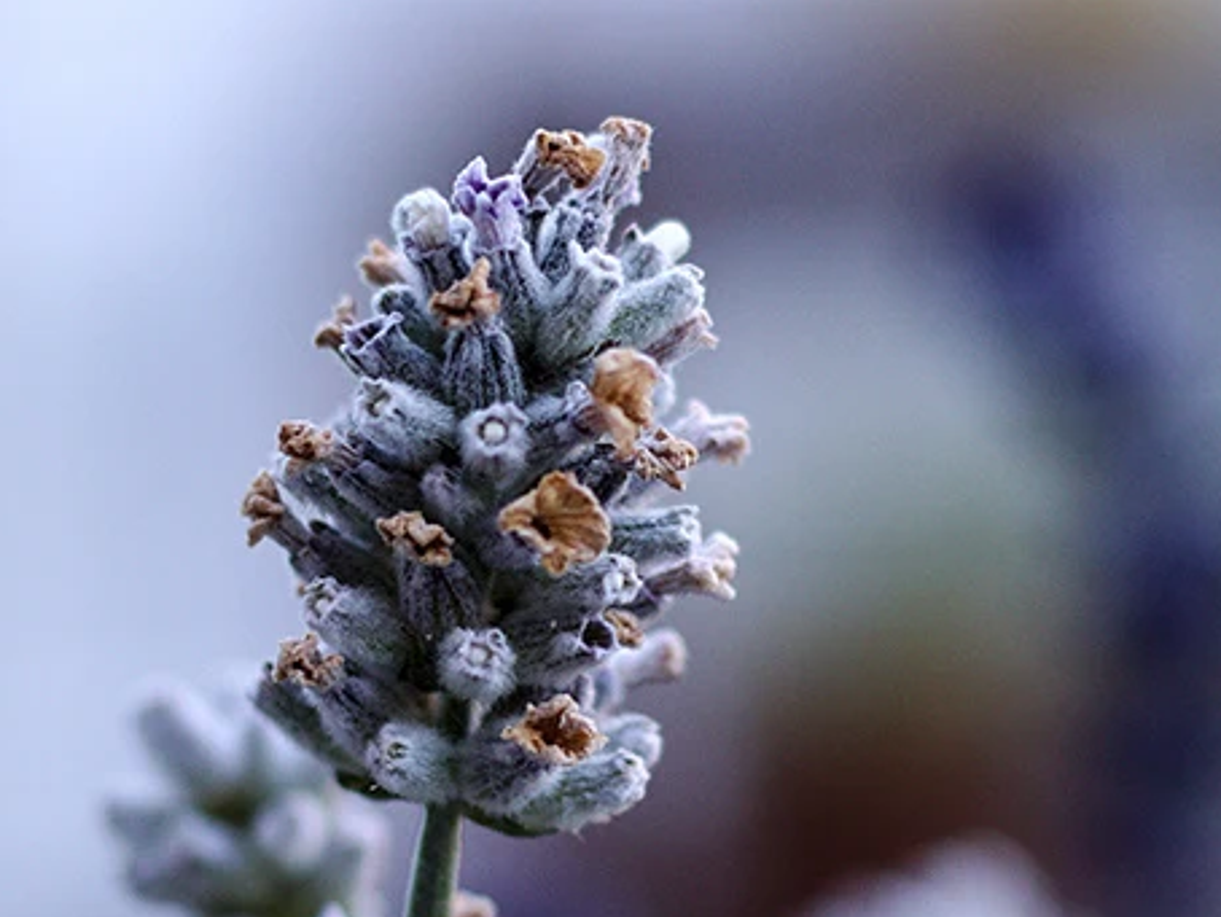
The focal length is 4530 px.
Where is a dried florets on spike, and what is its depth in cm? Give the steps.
Position in the image: (498, 496)
Edges: (450, 802), (566, 133)
Span in pixels = √((566 − 450)² + (802 − 133)²) = 679 px
Actual span ≈ 2.7 cm
Distance from the camera = focal length × actual span ÷ span in pixels = 4530 × 2.7 ÷ 679 = 18.0 cm
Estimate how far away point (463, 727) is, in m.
0.18
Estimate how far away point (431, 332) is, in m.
0.18
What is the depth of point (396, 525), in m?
0.18
